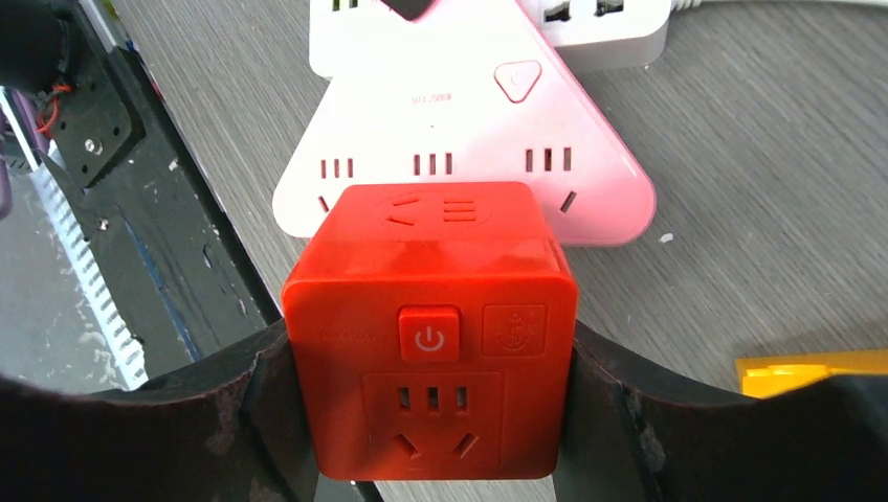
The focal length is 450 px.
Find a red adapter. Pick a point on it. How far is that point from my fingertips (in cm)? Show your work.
Where the fingertips would meet: at (437, 303), depth ≈ 14.9 cm
Red adapter: at (429, 288), depth ≈ 8.7 cm
Forward = object depth - fingertip depth = 8.7 - 14.9 = -6.2 cm
Right of the fingertips ≈ 0.0 cm
Down from the fingertips ≈ -1.0 cm
Distance = √(forward² + right² + down²) = √((-6.2)² + 0.0² + (-1.0)²) = 6.3 cm
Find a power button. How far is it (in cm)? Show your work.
Pixel: (426, 323)
Opposite edges: (399, 334), (459, 334)
Span in the image = 459 - 399 = 60 px
True span ≈ 1.2 cm
Distance from the camera = focal length · true span / span in the image = 450 · 1.2 / 60 = 9.0 cm
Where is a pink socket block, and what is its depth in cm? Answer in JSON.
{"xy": [461, 105], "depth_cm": 16.2}
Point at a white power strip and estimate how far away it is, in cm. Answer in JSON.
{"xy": [605, 33], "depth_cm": 16.6}
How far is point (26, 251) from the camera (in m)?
0.347
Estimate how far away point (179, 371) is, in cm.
8.2
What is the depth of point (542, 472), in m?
0.107
